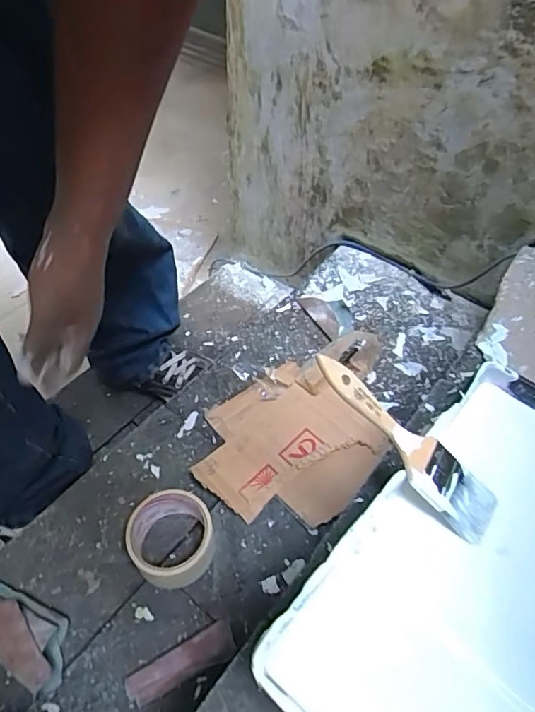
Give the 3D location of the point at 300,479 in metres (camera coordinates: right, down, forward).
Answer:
(0.040, 0.149, 0.598)

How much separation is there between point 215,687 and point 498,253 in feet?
2.068

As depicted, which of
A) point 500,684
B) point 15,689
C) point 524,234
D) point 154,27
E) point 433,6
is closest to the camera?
point 154,27

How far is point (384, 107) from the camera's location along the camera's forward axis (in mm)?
683

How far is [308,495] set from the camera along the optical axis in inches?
22.94

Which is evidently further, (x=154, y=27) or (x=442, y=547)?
(x=442, y=547)

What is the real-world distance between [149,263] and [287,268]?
35.8 cm

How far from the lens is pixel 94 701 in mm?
462

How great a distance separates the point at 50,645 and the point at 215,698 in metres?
0.221

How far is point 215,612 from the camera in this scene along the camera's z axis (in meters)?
0.513

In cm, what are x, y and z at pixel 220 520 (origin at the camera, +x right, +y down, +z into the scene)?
(-5.4, 18.9, 57.2)

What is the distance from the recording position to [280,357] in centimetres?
73.0

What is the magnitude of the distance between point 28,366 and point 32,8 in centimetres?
28.0

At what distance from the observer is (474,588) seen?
385 mm

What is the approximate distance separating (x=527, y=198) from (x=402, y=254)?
211 millimetres

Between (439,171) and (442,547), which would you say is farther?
(439,171)

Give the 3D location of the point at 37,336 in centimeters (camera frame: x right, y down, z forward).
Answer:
(-17.7, -1.5, 38.0)

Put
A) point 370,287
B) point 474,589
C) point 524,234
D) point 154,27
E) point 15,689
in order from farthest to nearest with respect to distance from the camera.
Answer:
point 370,287 → point 524,234 → point 15,689 → point 474,589 → point 154,27

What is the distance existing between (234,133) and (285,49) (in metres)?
0.185

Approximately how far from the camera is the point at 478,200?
2.227 ft

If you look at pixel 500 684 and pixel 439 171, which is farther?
pixel 439 171

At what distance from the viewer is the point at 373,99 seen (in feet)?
2.254

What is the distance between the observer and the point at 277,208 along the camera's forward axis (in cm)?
93.8
